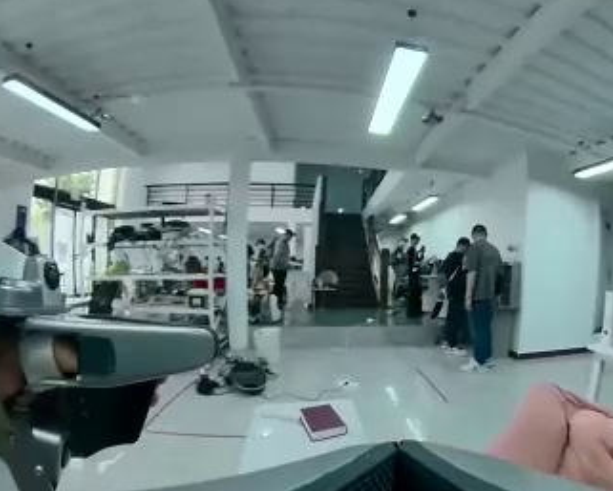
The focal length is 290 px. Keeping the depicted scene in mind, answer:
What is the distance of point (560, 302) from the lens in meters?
2.630

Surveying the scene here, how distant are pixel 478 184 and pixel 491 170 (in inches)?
14.35

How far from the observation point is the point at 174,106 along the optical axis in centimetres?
316.4

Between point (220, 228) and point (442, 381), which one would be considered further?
point (220, 228)

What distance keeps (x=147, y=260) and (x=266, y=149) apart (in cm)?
216.6

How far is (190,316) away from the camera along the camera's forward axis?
3739 millimetres

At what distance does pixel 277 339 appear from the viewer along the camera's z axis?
3381mm

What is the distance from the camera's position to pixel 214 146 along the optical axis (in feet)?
13.378

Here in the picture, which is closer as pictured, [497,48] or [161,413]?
[497,48]

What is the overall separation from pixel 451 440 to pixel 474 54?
2.831 metres

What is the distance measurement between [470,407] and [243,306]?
9.880ft

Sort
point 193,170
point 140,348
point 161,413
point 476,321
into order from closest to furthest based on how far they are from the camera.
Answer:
point 140,348
point 161,413
point 476,321
point 193,170

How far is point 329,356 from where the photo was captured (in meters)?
3.449

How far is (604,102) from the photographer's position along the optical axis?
1670 millimetres

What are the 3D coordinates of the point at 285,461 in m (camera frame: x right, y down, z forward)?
(-0.124, 0.769, 0.907)

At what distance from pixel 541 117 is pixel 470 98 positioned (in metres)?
0.925

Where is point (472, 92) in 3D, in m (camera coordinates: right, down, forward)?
(1.339, -1.415, 2.184)

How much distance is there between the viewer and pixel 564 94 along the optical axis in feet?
6.041

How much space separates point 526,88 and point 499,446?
111.54 inches

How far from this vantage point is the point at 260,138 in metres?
3.721

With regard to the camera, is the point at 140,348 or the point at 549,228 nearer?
the point at 140,348

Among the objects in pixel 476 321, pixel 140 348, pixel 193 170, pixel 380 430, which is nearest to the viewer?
pixel 140 348

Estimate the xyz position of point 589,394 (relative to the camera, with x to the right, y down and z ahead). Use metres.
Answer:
(1.524, 0.792, 0.951)
